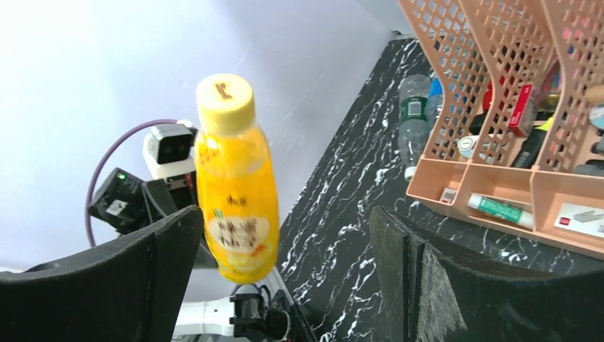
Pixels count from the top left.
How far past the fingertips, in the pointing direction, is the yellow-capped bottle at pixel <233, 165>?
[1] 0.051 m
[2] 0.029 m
1
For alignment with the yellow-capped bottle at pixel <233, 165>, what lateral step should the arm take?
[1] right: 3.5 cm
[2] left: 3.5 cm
2
